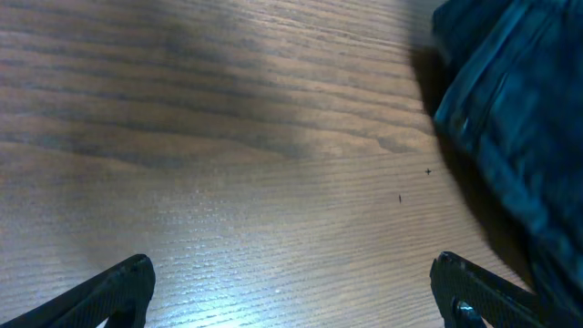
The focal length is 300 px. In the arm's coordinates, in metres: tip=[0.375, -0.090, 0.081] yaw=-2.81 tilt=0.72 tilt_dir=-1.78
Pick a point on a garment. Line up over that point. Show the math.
Garment: pixel (508, 115)
Spot straight below the gripper: (229, 240)
Offset right in the picture ≈ 0.176 m
Offset up in the picture ≈ 0.084 m
Picture right, in the arm's axes = (cos(yaw), sin(yaw)) = (cos(-2.81), sin(-2.81)) = (-0.946, -0.326)
Picture up, in the arm's axes = (-sin(yaw), cos(yaw)) = (0.326, -0.946)
Move = offset right × picture right + offset up × picture up = 0.176 × (-0.946, -0.326) + 0.084 × (0.326, -0.946) = (-0.139, -0.137) m
New position = tip + move = (0.375, -0.090) + (-0.139, -0.137) = (0.236, -0.227) m
Distance to move = √((-0.139)² + (-0.137)²) = 0.195 m
Lined up already (within 0.02 m)? 0.195 ≥ 0.02, so no
